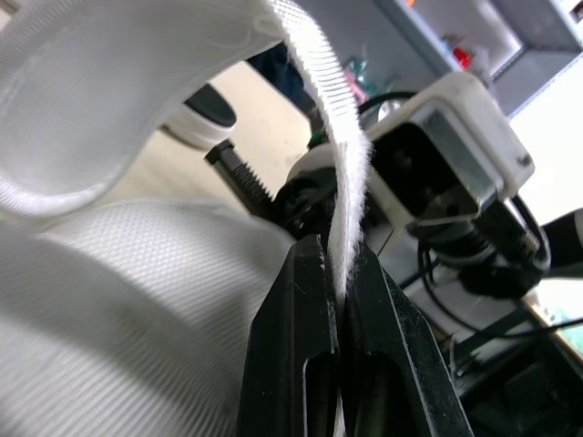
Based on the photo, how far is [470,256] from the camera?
28.5 centimetres

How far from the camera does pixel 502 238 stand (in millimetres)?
142

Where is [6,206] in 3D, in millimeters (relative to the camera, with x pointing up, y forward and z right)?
(3, 103, -84)

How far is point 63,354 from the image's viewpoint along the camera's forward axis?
73mm

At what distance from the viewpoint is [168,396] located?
75 millimetres

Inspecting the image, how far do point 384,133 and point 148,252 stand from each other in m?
0.094

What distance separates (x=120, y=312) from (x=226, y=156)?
9.3 cm

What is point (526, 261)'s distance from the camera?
0.146m

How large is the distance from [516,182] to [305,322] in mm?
100

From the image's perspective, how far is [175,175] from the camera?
0.792ft

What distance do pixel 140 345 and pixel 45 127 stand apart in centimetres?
6.7

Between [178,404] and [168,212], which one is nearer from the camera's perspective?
[178,404]

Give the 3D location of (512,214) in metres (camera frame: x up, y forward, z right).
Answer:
(0.001, 0.139, 0.086)

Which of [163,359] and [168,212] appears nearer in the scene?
[163,359]

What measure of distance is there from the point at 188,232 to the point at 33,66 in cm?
5.7

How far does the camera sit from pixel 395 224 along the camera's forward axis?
0.530 ft

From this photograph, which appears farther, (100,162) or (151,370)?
(100,162)

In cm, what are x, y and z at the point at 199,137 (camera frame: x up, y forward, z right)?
(6.4, 28.2, -7.3)

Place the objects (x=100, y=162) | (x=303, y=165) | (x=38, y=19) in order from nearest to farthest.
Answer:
(x=38, y=19), (x=100, y=162), (x=303, y=165)

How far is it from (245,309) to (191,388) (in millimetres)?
23

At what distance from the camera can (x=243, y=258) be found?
0.342 feet

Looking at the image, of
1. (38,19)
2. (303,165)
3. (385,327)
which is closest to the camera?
(385,327)

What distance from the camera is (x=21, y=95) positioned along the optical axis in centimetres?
9.1
